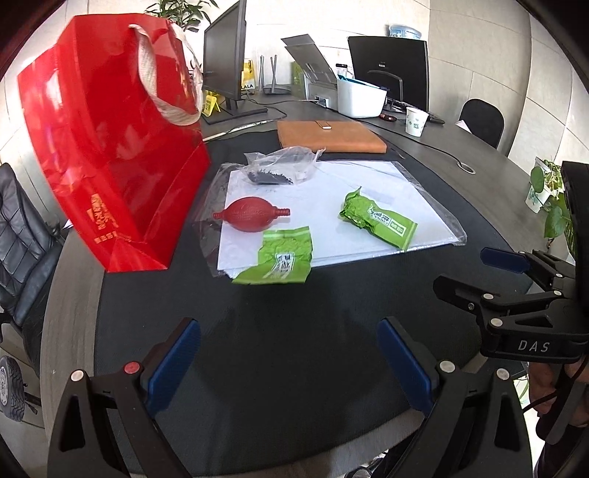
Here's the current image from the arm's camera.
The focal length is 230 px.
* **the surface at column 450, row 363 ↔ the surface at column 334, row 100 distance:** 80.6 cm
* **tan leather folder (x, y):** column 330, row 136
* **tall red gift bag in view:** yes
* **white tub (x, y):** column 361, row 97
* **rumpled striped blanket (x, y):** not in the image
